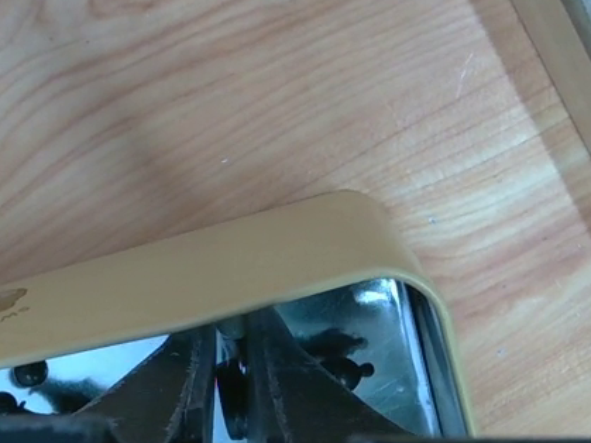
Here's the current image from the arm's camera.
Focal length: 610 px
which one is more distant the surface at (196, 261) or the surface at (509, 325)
the surface at (509, 325)
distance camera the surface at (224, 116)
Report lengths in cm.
14.0 cm
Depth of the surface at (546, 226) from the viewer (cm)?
15.1 cm
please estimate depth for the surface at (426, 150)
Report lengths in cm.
14.4 cm
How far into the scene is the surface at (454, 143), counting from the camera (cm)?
14.4 cm
